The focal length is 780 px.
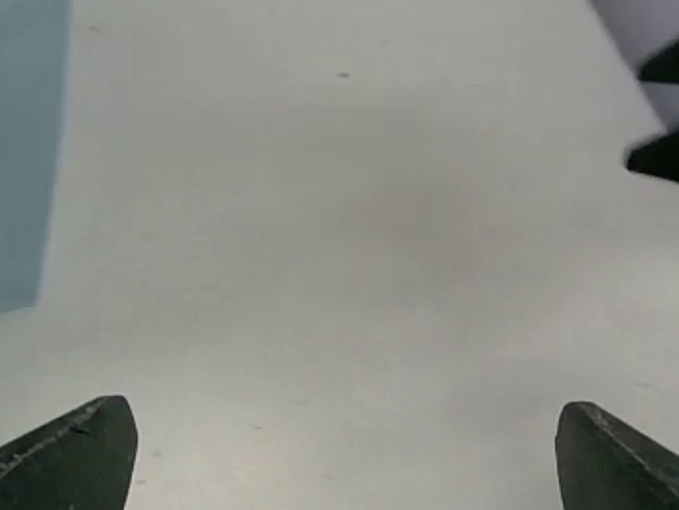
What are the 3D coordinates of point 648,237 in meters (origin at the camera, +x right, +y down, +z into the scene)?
(0.304, -0.017, 0.751)

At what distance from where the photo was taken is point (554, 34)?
33.67 inches

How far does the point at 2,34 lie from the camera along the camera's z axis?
0.913 ft

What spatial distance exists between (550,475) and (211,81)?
1.313 feet

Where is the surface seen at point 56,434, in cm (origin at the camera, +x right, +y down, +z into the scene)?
(-4.4, 2.8, 12.0)

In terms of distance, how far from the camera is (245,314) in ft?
1.744

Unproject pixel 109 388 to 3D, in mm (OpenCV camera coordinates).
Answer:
(-139, 82, 468)

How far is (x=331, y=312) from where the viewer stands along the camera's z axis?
0.560m

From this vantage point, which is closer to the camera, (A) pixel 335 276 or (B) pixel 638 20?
(A) pixel 335 276

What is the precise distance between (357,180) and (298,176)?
0.052m

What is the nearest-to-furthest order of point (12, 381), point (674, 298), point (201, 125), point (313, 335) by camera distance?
1. point (12, 381)
2. point (313, 335)
3. point (201, 125)
4. point (674, 298)

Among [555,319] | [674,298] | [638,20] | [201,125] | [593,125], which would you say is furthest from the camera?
[638,20]

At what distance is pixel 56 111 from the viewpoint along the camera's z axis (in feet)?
1.077

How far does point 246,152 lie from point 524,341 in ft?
0.872

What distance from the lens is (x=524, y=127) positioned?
75.7 centimetres

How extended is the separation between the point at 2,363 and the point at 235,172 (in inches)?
8.64

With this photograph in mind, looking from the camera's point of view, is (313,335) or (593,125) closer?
(313,335)

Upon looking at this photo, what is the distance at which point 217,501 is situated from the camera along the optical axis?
45.8 centimetres

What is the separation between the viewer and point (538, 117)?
2.530ft

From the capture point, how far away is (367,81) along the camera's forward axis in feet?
2.284

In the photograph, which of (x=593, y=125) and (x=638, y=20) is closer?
(x=593, y=125)

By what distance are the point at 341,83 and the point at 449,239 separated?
16.6 cm

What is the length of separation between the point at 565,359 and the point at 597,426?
1.740 ft
